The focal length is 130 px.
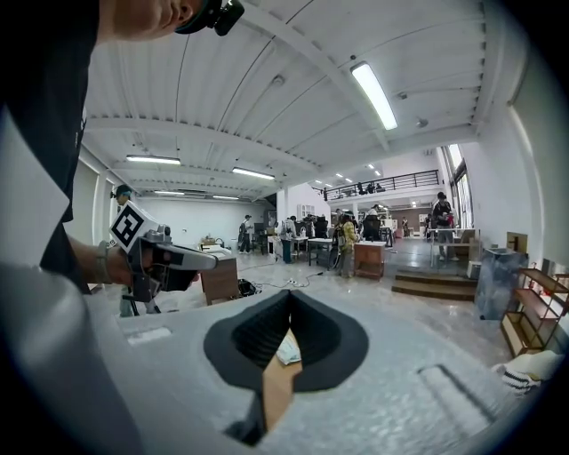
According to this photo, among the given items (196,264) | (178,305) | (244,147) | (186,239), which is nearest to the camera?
(196,264)

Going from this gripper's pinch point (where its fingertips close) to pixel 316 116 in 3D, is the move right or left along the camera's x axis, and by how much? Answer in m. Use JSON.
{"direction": "right", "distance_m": 0.482}

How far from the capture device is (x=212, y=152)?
2.66 metres

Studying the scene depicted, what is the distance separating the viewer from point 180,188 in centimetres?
439.6

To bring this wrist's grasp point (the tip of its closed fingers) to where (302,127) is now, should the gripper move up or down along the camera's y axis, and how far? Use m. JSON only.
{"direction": "up", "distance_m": 1.743}

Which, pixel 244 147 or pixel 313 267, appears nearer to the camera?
pixel 244 147

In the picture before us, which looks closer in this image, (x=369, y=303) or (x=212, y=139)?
(x=369, y=303)

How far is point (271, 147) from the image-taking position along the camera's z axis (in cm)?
266.8

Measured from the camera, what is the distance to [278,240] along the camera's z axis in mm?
4700

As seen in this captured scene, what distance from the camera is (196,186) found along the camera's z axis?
465.0 cm

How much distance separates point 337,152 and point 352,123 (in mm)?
1014

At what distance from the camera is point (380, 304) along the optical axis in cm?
160.5

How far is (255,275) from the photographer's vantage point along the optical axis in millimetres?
3081

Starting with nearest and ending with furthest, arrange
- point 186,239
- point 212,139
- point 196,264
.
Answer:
point 196,264 → point 212,139 → point 186,239

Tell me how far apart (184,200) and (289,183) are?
4458mm

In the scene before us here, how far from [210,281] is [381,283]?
120.31 inches

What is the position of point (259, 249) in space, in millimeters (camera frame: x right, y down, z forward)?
(-1266, 1194, 5897)

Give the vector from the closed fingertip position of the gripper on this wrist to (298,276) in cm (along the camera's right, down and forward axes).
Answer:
(26.3, 121.2, 289.6)

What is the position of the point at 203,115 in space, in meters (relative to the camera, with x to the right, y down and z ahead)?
(-1.326, -1.686, 1.575)

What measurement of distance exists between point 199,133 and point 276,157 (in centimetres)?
160.7

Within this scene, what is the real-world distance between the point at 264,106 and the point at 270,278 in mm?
3280

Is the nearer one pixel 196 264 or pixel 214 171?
pixel 196 264

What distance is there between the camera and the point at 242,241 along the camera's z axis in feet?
17.82

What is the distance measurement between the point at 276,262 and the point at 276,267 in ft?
1.70

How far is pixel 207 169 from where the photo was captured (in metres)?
3.43

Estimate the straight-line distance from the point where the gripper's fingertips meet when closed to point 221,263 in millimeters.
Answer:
1870

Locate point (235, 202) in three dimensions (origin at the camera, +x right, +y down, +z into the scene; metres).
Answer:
(-2.316, -0.917, 5.701)
